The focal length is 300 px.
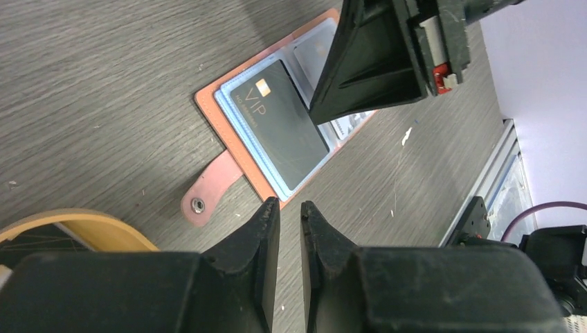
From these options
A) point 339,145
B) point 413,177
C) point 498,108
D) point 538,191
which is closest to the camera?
point 339,145

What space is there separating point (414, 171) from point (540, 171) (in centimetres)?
40.6

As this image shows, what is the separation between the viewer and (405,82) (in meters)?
0.190

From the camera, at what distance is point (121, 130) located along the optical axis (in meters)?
0.168

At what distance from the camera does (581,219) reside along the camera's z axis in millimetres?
577

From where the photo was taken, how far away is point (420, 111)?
1.185 ft

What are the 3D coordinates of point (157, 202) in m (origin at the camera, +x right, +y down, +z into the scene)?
(-0.082, 0.021, 0.180)

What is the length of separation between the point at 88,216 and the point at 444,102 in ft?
1.354

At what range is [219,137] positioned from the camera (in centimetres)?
20.4

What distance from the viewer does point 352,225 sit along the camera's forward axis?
11.29 inches

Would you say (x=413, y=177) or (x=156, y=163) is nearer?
(x=156, y=163)

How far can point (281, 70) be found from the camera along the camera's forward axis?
0.223 metres

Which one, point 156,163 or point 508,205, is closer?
point 156,163

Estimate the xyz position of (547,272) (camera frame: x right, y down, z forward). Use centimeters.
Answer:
(25.9, 10.6, 30.2)

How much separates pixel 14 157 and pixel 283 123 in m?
0.153

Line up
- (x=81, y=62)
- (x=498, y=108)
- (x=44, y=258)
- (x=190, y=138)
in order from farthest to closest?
(x=498, y=108), (x=190, y=138), (x=81, y=62), (x=44, y=258)

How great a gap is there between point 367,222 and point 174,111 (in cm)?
20.9

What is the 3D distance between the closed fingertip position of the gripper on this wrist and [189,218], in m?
0.069

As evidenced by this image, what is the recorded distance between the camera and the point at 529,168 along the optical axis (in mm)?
588

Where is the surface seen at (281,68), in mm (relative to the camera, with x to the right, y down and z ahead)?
(-9, -75, 224)

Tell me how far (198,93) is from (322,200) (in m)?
0.136

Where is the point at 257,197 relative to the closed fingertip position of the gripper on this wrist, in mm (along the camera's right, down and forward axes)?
(-24, 4, 73)

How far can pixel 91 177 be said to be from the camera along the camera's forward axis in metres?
0.159

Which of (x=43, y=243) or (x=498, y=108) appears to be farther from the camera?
(x=498, y=108)

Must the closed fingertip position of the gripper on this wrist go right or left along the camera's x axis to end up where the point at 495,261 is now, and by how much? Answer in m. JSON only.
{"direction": "right", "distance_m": 0.025}

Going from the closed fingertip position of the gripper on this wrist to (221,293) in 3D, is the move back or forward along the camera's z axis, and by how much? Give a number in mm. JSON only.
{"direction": "back", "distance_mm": 101}
